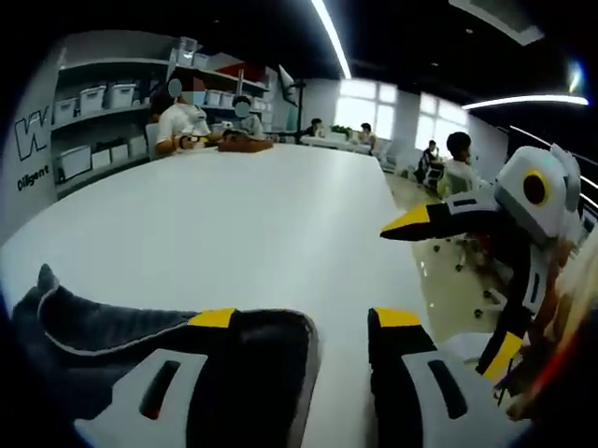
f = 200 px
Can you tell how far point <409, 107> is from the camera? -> ~4058 mm
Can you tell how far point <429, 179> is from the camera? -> ~3924 mm
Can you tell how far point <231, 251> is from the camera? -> ~239 mm
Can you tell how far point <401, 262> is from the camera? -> ~247 mm
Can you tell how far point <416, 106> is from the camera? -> ~3970 mm
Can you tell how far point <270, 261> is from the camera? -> ~230 mm
